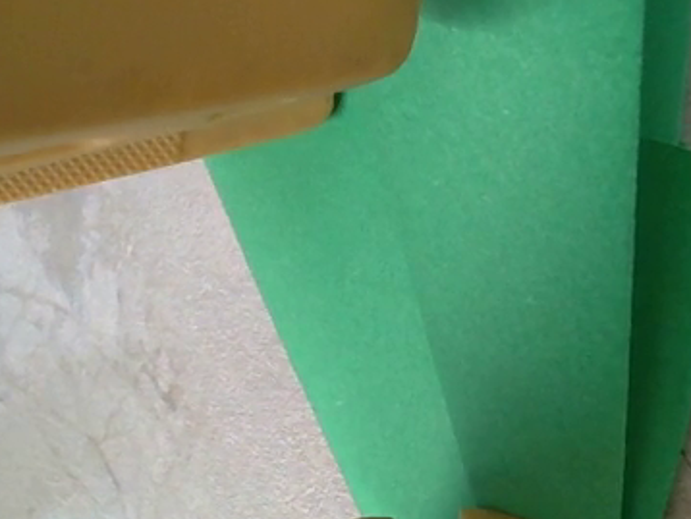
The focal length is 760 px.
Which is closer to the camera if you compare the paper at (529, 201) and the point at (253, 257)? Answer: paper at (529, 201)
The point at (340, 381) and the paper at (529, 201): distance? In inches, please. A rough figure will do. Digits only. Answer: 2
How far away from the viewer does the point at (64, 267) sit? In inches, please. A rough figure will do. Digits only. Answer: 8
